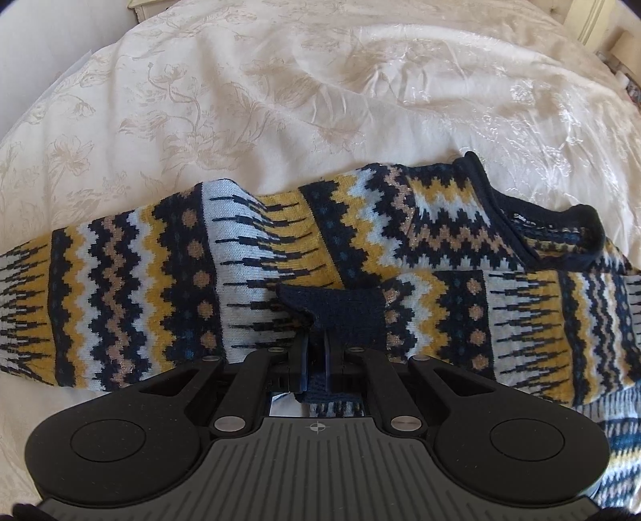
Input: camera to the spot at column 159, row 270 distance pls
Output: 16.7 centimeters.
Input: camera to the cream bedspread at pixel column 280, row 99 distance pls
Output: 25.6 centimeters.
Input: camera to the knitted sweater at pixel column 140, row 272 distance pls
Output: 16.6 centimeters.
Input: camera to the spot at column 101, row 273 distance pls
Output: 16.2 centimeters.
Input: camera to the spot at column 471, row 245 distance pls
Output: 19.9 centimeters.
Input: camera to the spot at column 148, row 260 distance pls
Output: 16.8 centimeters.
